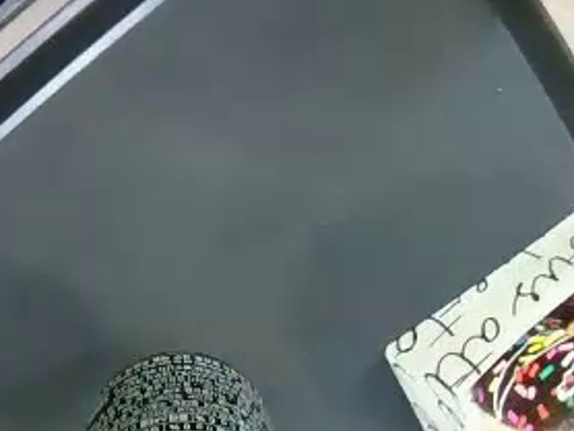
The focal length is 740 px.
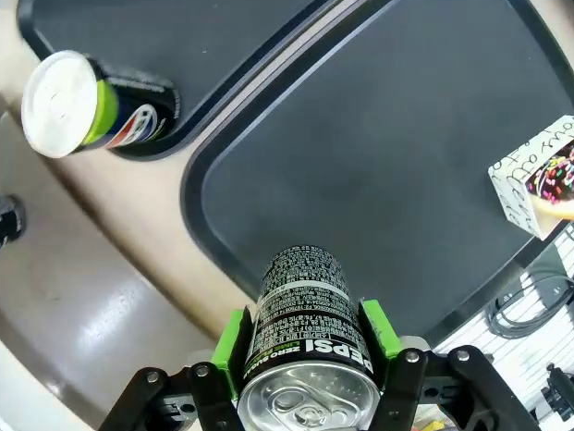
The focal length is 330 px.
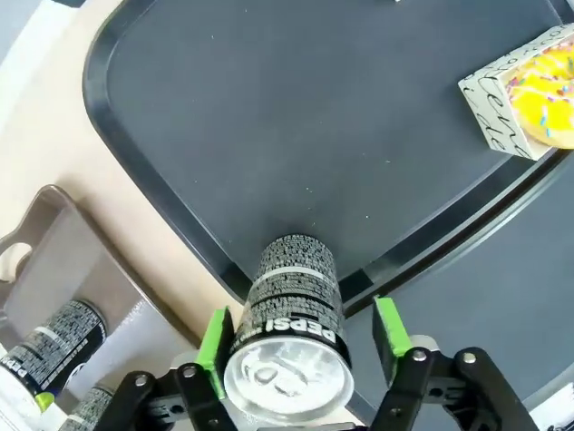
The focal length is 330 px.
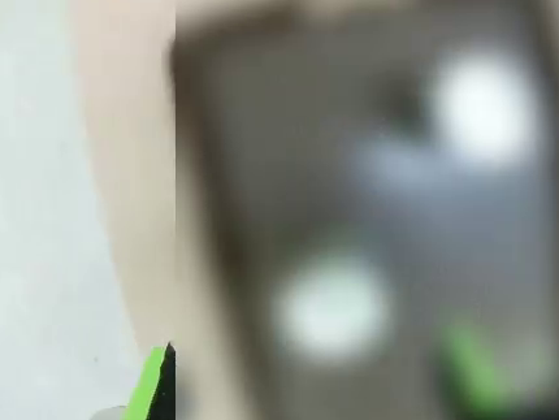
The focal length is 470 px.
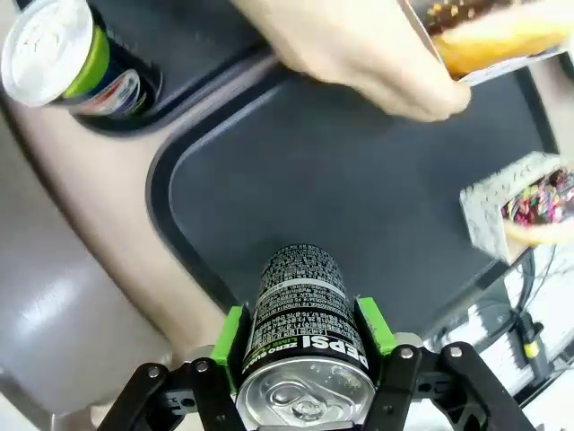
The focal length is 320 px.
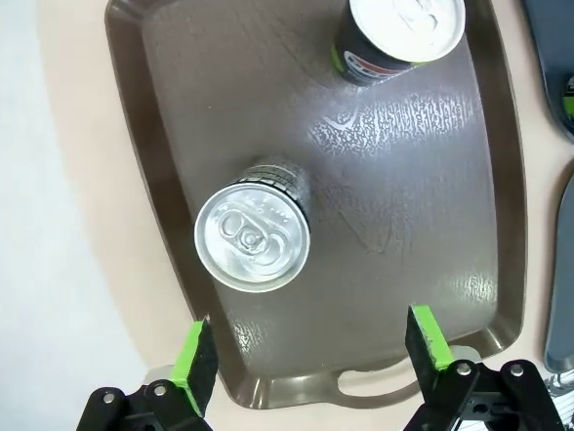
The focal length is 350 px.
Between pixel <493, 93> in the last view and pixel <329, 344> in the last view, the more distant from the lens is pixel <329, 344> in the last view.
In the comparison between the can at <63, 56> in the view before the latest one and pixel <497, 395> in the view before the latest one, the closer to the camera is pixel <497, 395> in the view before the latest one.
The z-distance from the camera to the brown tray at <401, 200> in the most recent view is 26.6 cm.
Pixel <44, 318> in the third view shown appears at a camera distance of 27.3 cm.
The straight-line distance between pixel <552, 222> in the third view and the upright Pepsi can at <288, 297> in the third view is 22.6 cm.
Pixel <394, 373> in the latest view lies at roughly 30.9 cm from the camera.
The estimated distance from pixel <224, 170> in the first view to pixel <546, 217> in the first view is 13.8 cm.
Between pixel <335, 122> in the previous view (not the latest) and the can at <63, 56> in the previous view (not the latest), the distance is 18.2 cm.
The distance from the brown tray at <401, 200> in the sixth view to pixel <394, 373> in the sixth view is 17.1 cm.
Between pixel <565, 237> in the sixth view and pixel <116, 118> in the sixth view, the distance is 42.1 cm.
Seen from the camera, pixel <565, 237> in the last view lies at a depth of 26.9 cm.
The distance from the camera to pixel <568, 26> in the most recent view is 21.3 cm.
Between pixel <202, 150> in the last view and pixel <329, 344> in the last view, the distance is 20.1 cm.
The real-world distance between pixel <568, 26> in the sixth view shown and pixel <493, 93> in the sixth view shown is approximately 12.7 cm.
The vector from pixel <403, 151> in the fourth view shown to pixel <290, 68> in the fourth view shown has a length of 10.1 cm.
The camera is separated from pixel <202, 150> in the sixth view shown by 26.0 cm.
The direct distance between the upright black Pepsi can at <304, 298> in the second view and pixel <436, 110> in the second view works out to 18.9 cm.
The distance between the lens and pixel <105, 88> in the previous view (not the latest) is 12.4 cm.
